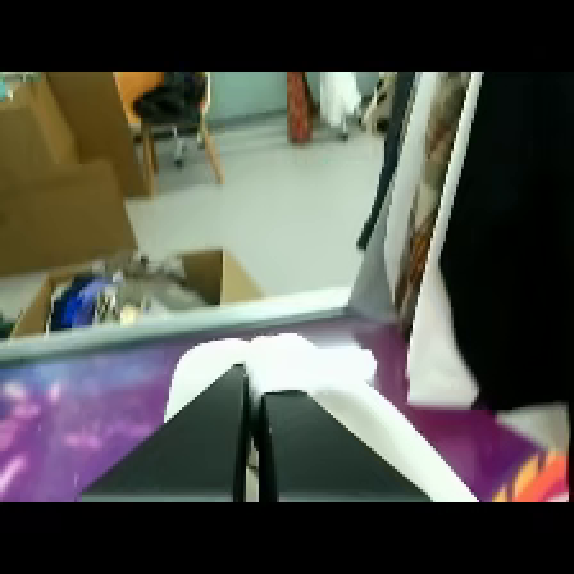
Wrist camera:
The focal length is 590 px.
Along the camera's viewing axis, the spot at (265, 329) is 111.8 cm out.
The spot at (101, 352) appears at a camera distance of 112.2 cm.
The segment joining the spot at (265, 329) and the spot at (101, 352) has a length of 31.6 cm.
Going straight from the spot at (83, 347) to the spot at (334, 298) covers 49.2 cm.
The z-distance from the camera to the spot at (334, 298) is 114.6 cm.
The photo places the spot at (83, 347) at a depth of 111.9 cm.
